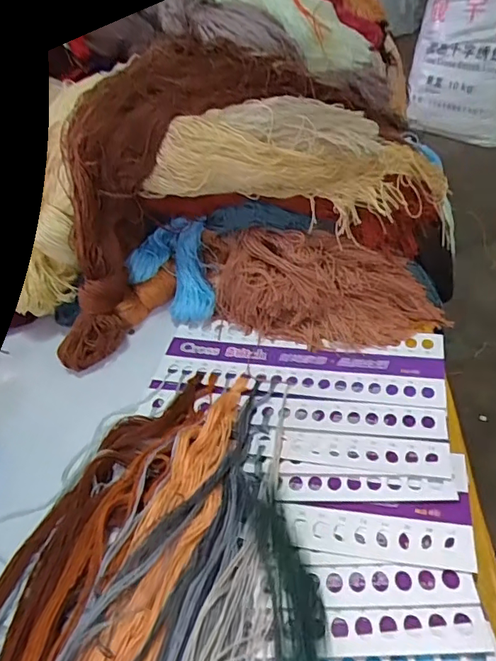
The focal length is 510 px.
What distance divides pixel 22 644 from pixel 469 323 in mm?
1068

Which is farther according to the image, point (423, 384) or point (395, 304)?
point (395, 304)

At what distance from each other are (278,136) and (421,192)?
14.2 cm

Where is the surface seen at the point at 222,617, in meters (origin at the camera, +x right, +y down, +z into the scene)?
(-0.014, 0.164, 0.289)

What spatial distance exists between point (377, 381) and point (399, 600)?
162 millimetres

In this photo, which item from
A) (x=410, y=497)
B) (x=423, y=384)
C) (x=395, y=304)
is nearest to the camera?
(x=410, y=497)

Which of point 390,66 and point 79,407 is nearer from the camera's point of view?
point 79,407

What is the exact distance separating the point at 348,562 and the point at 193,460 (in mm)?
124

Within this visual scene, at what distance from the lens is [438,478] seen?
1.122 ft

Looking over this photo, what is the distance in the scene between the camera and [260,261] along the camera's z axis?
1.493 feet

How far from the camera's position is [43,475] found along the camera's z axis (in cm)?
39.0

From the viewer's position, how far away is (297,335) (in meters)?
0.452

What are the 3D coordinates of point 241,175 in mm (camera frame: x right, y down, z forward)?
(-6, -128, 418)

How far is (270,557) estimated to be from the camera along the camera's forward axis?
1.041 feet

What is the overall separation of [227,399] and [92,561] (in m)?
0.149

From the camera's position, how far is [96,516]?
0.345 m

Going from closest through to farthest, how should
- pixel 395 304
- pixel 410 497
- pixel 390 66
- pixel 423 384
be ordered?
pixel 410 497, pixel 423 384, pixel 395 304, pixel 390 66

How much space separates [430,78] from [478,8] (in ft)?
0.778

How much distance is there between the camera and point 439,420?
0.374 meters

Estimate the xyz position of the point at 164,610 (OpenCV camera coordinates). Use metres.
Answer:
(-0.048, 0.161, 0.291)

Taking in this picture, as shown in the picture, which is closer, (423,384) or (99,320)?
(423,384)

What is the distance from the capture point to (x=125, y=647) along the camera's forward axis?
0.911 feet

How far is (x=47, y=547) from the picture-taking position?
0.340 meters
